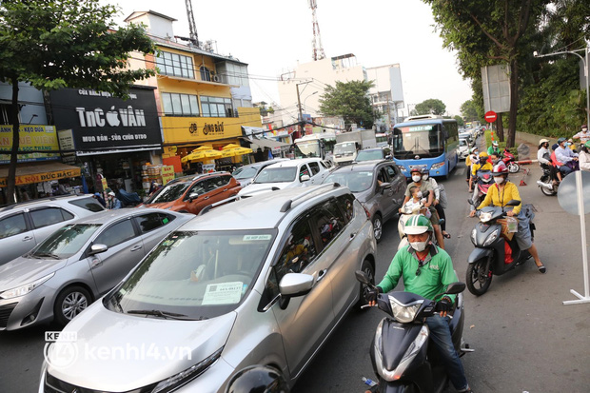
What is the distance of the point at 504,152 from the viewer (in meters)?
15.0

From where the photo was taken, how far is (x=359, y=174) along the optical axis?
9.23 metres

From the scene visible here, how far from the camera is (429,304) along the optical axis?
2762 millimetres

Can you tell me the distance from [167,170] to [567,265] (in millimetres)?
19620

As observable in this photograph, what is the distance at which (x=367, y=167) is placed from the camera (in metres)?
9.34

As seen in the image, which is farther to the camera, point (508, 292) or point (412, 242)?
point (508, 292)

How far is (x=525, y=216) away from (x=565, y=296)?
4.11 feet

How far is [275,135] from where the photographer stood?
42.2m

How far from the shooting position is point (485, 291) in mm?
5340

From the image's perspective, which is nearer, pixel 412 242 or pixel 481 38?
pixel 412 242

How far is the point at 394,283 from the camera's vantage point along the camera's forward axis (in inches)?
130

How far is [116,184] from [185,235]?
18.8m

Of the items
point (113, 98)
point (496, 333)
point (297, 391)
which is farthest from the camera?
point (113, 98)

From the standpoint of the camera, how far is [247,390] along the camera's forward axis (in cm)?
204

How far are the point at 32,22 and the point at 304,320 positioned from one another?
41.3 feet

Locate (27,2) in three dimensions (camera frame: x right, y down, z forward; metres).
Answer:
(-8.34, -6.04, 11.84)

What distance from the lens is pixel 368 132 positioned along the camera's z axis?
38156 millimetres

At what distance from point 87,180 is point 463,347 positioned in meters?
19.9

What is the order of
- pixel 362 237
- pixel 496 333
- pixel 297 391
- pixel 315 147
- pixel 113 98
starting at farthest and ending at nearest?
pixel 315 147, pixel 113 98, pixel 362 237, pixel 496 333, pixel 297 391

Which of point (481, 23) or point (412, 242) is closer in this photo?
point (412, 242)

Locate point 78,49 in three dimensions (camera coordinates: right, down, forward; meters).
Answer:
(-6.48, -4.39, 11.40)

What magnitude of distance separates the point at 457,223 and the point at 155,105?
760 inches

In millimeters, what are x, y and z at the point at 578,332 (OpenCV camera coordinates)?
(3008, 1446, 4043)
